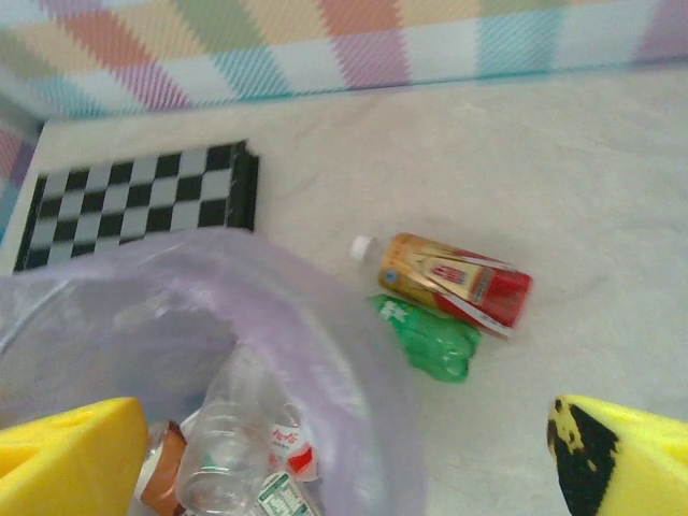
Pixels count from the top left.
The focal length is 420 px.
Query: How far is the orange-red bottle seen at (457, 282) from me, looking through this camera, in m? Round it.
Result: 0.40
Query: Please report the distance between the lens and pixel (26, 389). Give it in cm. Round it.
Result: 27
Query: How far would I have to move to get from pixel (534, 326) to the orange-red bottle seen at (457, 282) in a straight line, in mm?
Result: 105
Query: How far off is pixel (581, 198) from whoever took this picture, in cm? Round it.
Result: 46
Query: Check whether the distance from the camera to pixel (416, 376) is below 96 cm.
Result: yes
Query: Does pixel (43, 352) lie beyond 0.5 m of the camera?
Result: no
